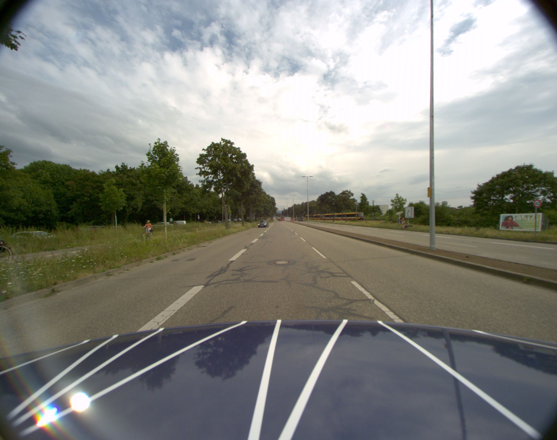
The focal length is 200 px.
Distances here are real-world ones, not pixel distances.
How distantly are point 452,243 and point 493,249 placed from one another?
2.57 metres

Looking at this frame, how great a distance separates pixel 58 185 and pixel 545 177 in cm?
11718

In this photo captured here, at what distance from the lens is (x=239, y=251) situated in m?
10.6

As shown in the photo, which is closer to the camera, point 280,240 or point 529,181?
point 280,240

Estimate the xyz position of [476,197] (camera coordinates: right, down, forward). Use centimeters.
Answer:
(3849, -482, 3817)

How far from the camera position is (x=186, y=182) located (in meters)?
54.4

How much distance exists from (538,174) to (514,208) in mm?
6418

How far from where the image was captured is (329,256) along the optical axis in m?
8.96

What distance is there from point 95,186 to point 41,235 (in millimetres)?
20806

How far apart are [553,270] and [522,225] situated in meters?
21.0

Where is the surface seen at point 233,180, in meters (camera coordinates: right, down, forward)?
(-6.81, -6.15, 29.06)

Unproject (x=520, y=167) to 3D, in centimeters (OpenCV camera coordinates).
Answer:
(4425, -1010, 3595)

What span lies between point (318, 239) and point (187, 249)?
10120 millimetres

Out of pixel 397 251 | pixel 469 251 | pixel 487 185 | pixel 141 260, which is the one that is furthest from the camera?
pixel 487 185

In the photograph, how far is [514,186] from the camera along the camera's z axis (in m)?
33.4

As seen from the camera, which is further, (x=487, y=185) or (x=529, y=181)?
(x=487, y=185)

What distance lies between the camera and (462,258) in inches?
322

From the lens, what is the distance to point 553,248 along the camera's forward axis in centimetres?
1246

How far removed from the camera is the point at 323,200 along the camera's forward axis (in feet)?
224

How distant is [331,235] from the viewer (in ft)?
64.6

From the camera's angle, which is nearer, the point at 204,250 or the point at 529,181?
the point at 204,250

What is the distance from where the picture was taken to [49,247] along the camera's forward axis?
10341mm

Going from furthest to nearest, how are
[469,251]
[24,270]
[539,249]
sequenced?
[539,249], [469,251], [24,270]
